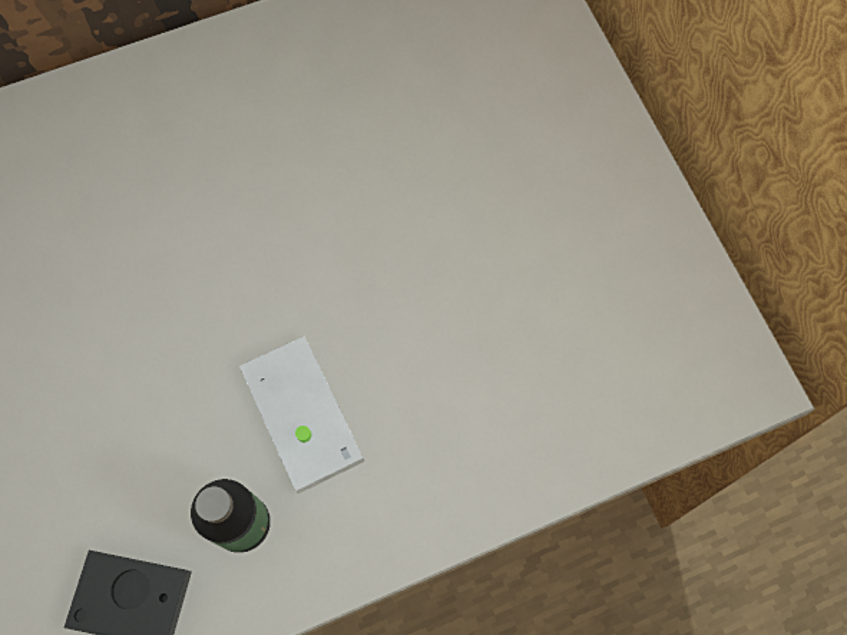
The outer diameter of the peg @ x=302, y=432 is 15 millimetres.
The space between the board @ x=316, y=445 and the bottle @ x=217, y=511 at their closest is 33 millimetres.
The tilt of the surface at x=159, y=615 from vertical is 90 deg.
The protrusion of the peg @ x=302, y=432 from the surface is 11 millimetres.
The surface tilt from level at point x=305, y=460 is 0 deg.
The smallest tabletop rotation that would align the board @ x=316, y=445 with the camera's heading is 21 deg.
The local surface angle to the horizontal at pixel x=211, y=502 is 0 deg.
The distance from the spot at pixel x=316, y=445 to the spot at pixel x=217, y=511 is 148 millimetres.
